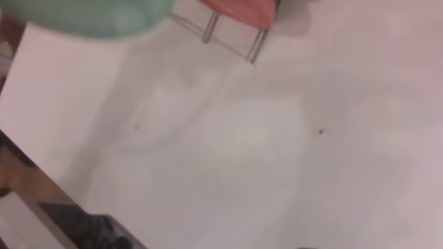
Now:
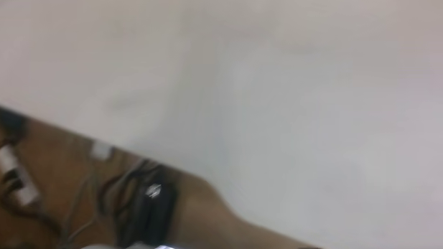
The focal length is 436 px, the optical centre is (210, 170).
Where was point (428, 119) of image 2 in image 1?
out of view
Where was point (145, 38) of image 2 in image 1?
[240, 203]
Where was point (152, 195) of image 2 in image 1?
hidden
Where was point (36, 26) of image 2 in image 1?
[159, 166]
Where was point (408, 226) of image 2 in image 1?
out of view
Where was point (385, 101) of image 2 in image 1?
out of view
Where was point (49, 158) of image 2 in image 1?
hidden
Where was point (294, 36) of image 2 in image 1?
[380, 248]
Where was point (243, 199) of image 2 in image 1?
out of view
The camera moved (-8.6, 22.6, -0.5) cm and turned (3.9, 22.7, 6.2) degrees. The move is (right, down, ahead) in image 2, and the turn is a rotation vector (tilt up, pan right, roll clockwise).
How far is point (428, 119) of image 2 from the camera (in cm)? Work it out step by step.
Match in image 1: out of view, so can't triangulate
Estimated depth: about 39.0 cm
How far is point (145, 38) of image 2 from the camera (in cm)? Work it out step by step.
Match in image 1: (240, 203)
Lens distortion: small
With the camera's turn undone = (240, 203) rotated by (-3.9, -22.7, -6.2) degrees = (67, 242)
Shift in y = 242 - 38 = 204 px
Pixels from centre = 242 - 170 = 72 px
Depth = (focal length * move down - pixels from centre * move ahead) / shift = (436 * 22.6 - 72 * (-0.5)) / 204 = (9853.6 - (-36)) / 204 = 9889.6 / 204 = 48.5 cm
